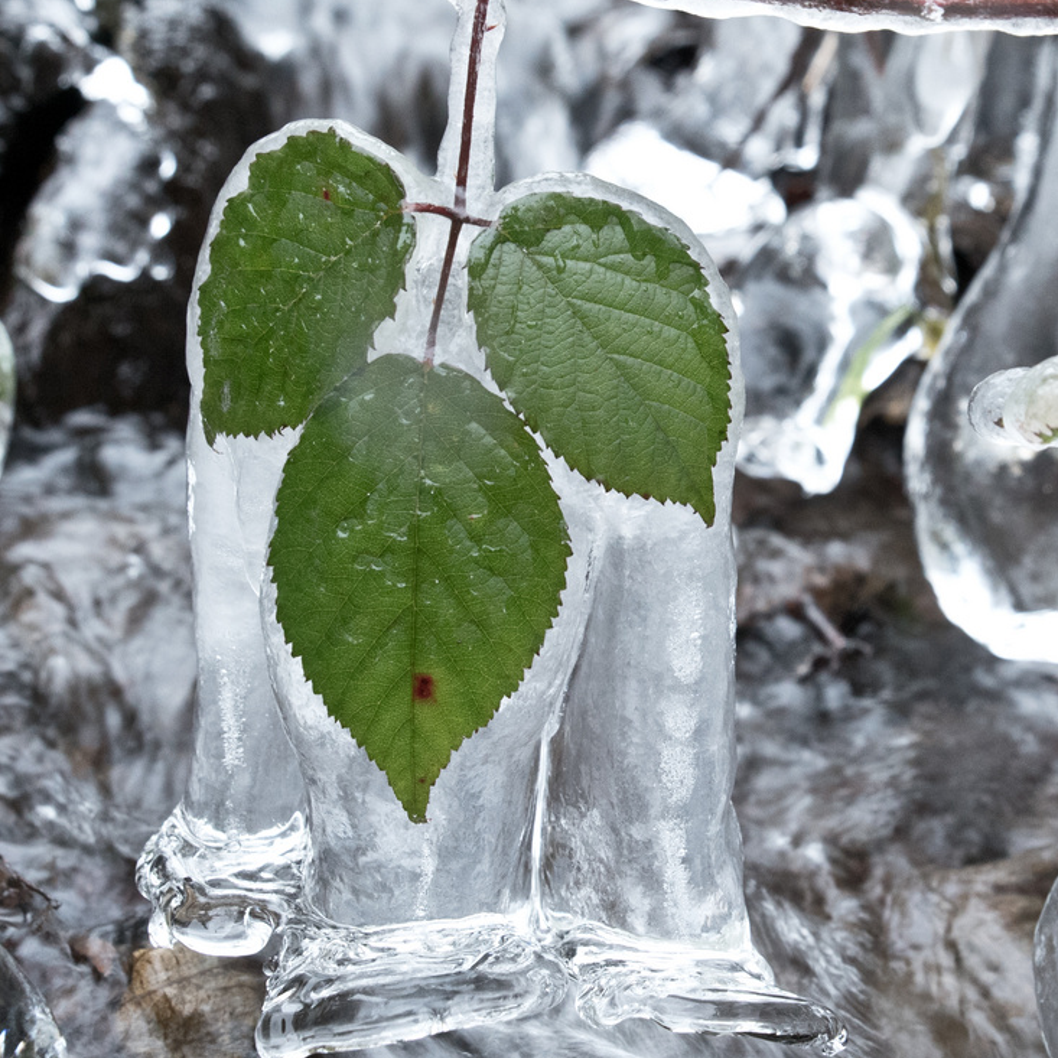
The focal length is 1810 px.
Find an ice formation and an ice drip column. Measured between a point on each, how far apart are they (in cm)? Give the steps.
Ice formation: at (523, 796), depth: about 24.2 cm
Ice drip column: at (660, 784), depth: about 24.1 cm
Offset in the image plane: about 1.9 cm
Depth offset = 24.2 - 24.1 = 0.1 cm
Total distance = sqrt(offset in the image plane^2 + depth offset^2) = sqrt(1.9^2 + 0.1^2) = 1.9 cm
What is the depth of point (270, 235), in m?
0.197
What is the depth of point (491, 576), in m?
0.194
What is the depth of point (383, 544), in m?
0.192
